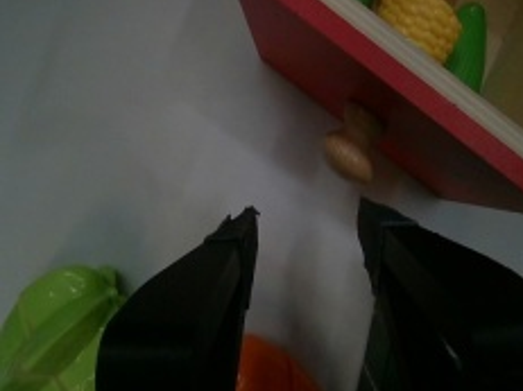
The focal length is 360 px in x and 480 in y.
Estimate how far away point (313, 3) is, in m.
0.100
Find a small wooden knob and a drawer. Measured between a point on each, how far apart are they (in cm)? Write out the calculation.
Small wooden knob: at (347, 150), depth ~ 13.1 cm
Drawer: at (510, 145), depth ~ 9.8 cm
Offset across the image ~ 4.0 cm
Depth offset = 13.1 - 9.8 = 3.3 cm
Total distance = sqrt(offset across the image**2 + depth offset**2) = sqrt(4.0**2 + 3.3**2) = 5.2 cm
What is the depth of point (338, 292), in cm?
17.1
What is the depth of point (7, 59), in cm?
18.1
